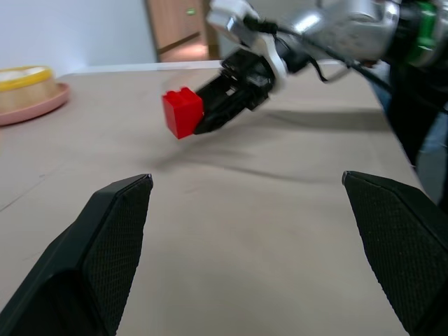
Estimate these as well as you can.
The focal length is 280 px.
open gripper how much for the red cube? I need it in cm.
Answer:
3.9 centimetres
